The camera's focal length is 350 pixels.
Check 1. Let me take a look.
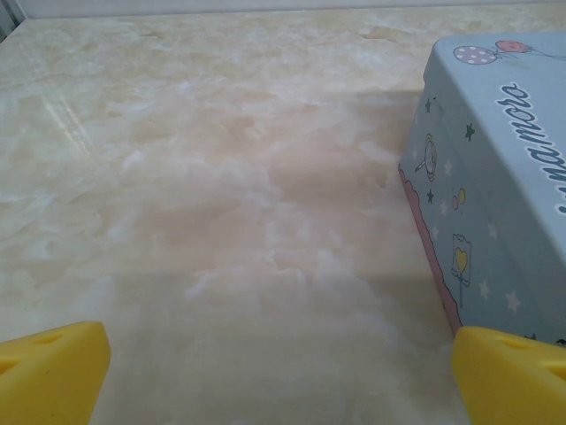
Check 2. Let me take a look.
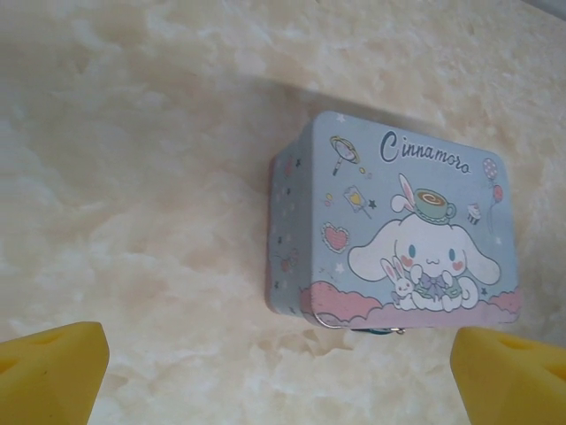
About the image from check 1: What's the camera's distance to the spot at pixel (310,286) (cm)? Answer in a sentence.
I'd estimate 16.6 centimetres.

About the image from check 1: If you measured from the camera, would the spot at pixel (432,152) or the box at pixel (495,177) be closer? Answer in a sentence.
I'd say the box at pixel (495,177).

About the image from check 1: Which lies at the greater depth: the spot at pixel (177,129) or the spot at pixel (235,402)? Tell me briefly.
The spot at pixel (177,129), by depth.

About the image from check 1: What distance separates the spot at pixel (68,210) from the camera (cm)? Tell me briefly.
Looks like 20.0 centimetres.

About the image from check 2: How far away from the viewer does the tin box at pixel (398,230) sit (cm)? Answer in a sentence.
The camera is 21.7 centimetres from the tin box at pixel (398,230).

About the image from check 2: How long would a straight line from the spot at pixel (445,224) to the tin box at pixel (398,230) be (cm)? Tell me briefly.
Roughly 4.2 centimetres in a straight line.

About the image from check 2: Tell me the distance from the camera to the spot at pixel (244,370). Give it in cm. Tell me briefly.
Around 23.7 centimetres.

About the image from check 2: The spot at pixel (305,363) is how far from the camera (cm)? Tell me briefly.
Around 25.6 centimetres.

